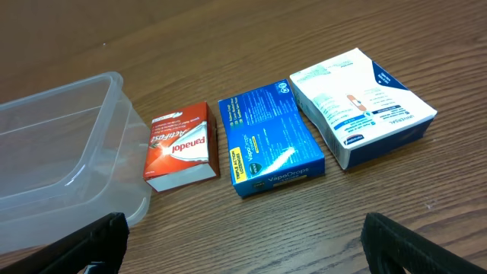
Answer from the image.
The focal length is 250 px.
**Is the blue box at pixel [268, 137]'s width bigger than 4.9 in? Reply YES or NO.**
NO.

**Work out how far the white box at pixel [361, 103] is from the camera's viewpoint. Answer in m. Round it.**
0.21 m.

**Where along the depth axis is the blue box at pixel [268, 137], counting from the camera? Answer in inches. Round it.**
9 in.

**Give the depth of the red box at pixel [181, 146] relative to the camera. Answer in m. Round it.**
0.26 m.

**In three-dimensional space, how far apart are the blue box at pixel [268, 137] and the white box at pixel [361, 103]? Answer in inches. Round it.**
3 in.

